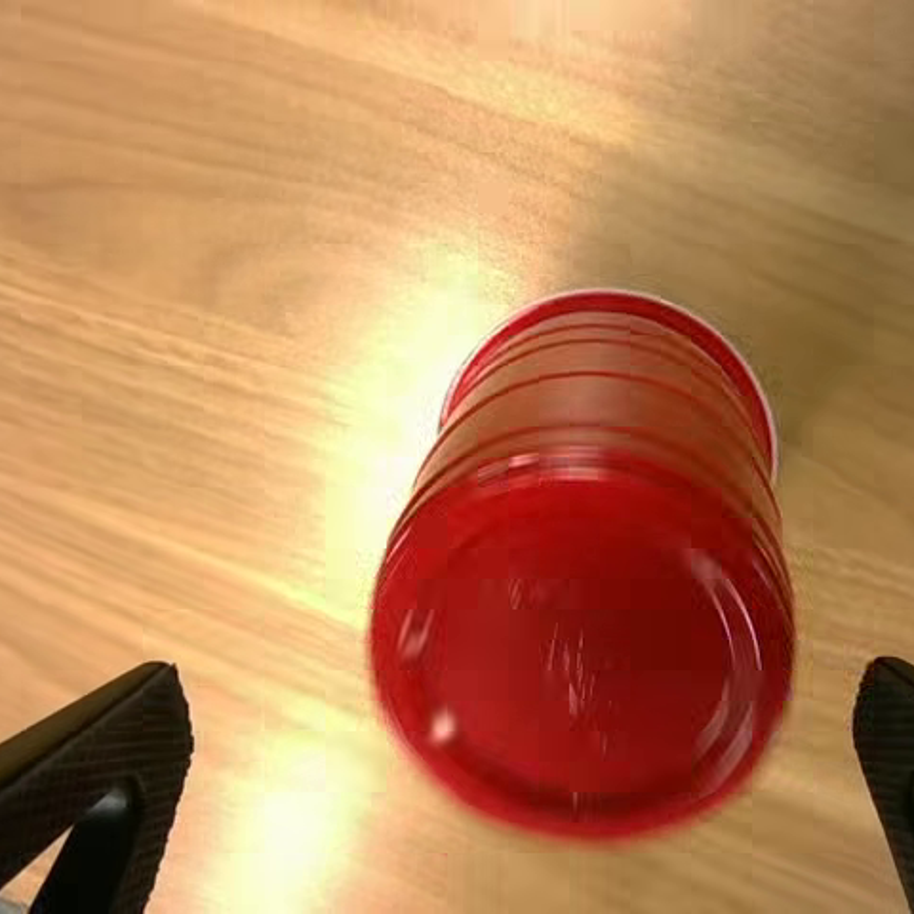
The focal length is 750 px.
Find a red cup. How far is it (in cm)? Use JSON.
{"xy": [581, 629], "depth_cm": 10.3}
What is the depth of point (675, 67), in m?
0.18
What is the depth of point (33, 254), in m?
0.22
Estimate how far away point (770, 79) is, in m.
0.18
